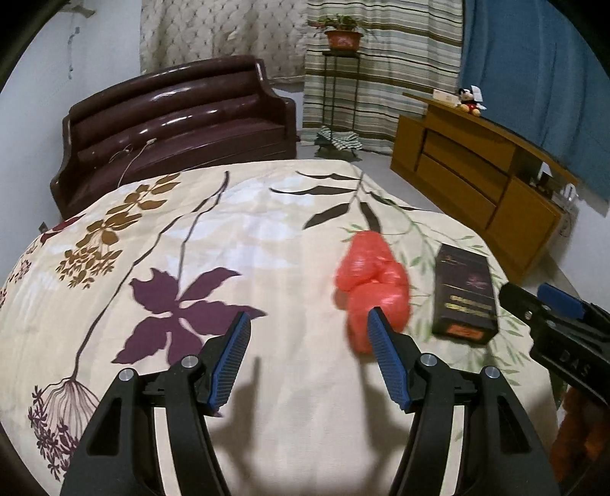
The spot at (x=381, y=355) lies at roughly 0.09m from the camera.
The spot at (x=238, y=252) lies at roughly 0.21m from the camera.
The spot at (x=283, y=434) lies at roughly 0.11m from the camera.
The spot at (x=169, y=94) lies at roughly 1.31m from the camera.
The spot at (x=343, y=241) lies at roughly 0.23m from the camera.
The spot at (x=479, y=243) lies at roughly 0.23m from the camera.
